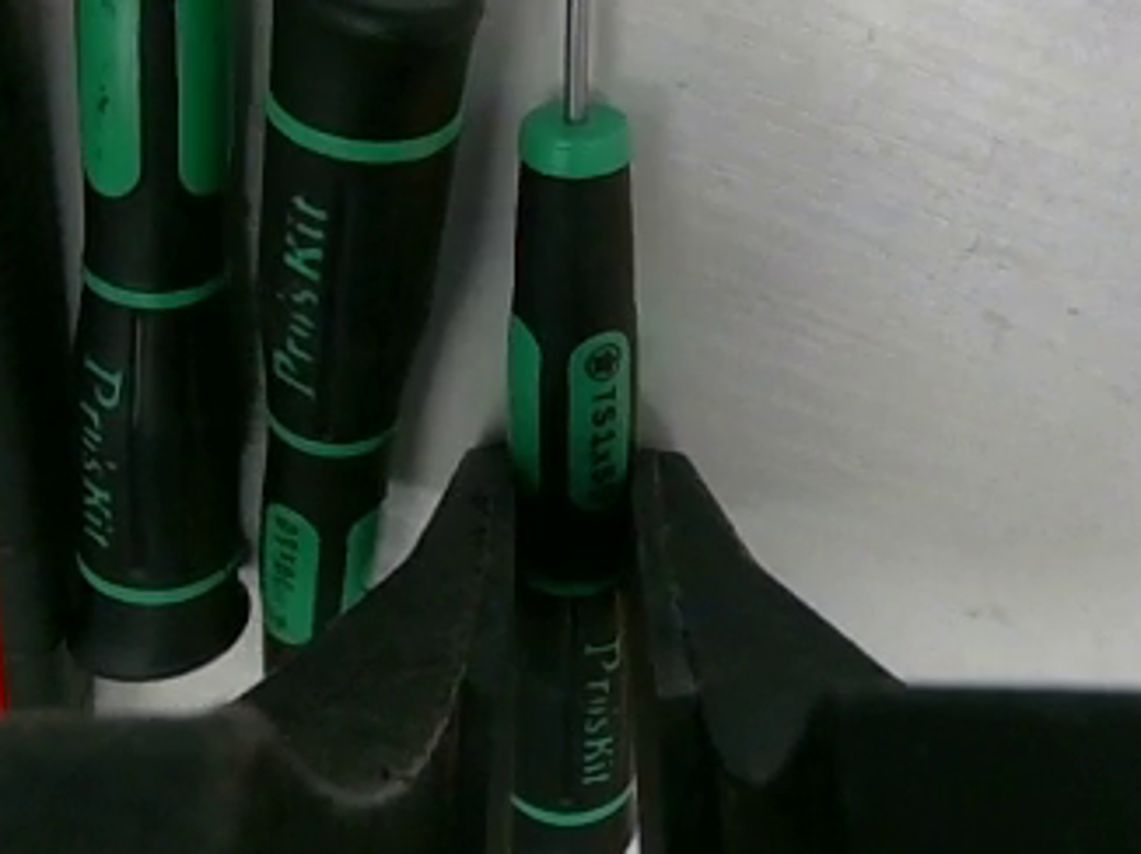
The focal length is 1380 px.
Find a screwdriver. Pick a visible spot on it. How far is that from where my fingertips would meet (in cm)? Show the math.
Where the fingertips would meet: pixel (569, 484), depth ≈ 14.9 cm
Screwdriver: pixel (162, 607), depth ≈ 14.1 cm
Forward = object depth - fingertip depth = 14.1 - 14.9 = -0.8 cm
Right of the fingertips ≈ -4.2 cm
Down from the fingertips ≈ 1.1 cm
Total distance = sqrt(forward^2 + right^2 + down^2) = sqrt((-0.8)^2 + (-4.2)^2 + 1.1^2) = 4.4 cm
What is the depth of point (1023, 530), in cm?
15.5
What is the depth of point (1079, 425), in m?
0.146
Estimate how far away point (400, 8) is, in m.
0.108
